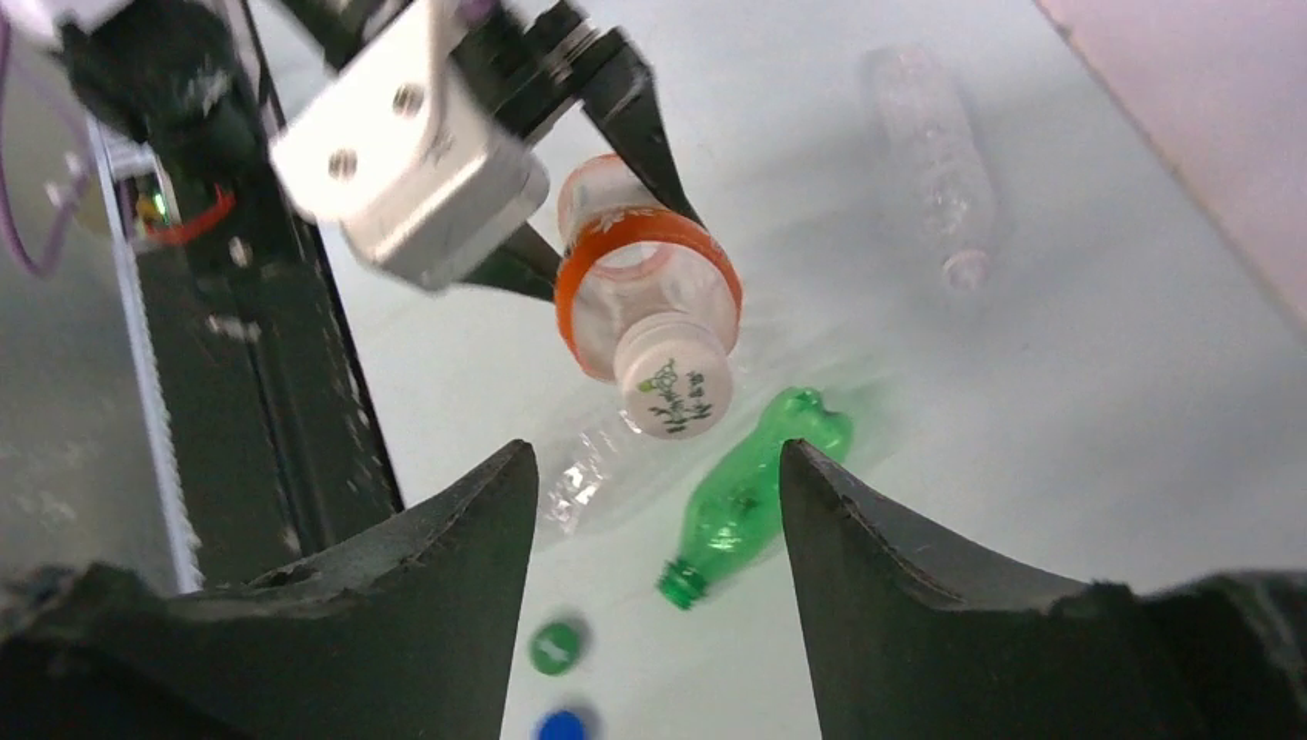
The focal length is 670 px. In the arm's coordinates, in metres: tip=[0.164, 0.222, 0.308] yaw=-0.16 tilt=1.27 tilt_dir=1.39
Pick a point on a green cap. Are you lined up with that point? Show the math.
Green cap: at (555, 640)
Going straight down, the gripper lands at: (632, 575)
Offset right in the picture ≈ -0.045 m
Offset up in the picture ≈ -0.039 m
Picture right, in the arm's axes = (cos(yaw), sin(yaw)) = (cos(-0.16), sin(-0.16)) = (0.987, -0.159)
Picture up, in the arm's axes = (-sin(yaw), cos(yaw)) = (0.159, 0.987)
Move = offset right × picture right + offset up × picture up = -0.045 × (0.987, -0.159) + (-0.039) × (0.159, 0.987) = (-0.051, -0.031) m
New position = tip + move = (0.164, 0.222) + (-0.051, -0.031) = (0.113, 0.191) m
Length of the move = √((-0.051)² + (-0.031)²) = 0.060 m
Lined up (within 0.02 m)? 0.060 ≥ 0.02, so no
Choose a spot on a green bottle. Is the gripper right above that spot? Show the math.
Green bottle: at (732, 509)
Going straight down, the gripper lands at: (632, 575)
Offset right in the picture ≈ 0.062 m
Offset up in the picture ≈ 0.035 m
Picture right, in the arm's axes = (cos(yaw), sin(yaw)) = (cos(-0.16), sin(-0.16)) = (0.987, -0.159)
Picture up, in the arm's axes = (-sin(yaw), cos(yaw)) = (0.159, 0.987)
Move = offset right × picture right + offset up × picture up = 0.062 × (0.987, -0.159) + 0.035 × (0.159, 0.987) = (0.067, 0.025) m
New position = tip + move = (0.164, 0.222) + (0.067, 0.025) = (0.231, 0.247) m
Length of the move = √(0.067² + 0.025²) = 0.072 m
Lined up (within 0.02 m)? 0.072 ≥ 0.02, so no
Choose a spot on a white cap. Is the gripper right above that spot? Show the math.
White cap: at (669, 361)
Going straight down, the gripper lands at: (632, 575)
Offset right in the picture ≈ 0.005 m
Offset up in the picture ≈ 0.026 m
Picture right, in the arm's axes = (cos(yaw), sin(yaw)) = (cos(-0.16), sin(-0.16)) = (0.987, -0.159)
Picture up, in the arm's axes = (-sin(yaw), cos(yaw)) = (0.159, 0.987)
Move = offset right × picture right + offset up × picture up = 0.005 × (0.987, -0.159) + 0.026 × (0.159, 0.987) = (0.009, 0.025) m
New position = tip + move = (0.164, 0.222) + (0.009, 0.025) = (0.173, 0.247) m
Length of the move = √(0.009² + 0.025²) = 0.027 m
Lined up (within 0.02 m)? 0.027 ≥ 0.02, so no
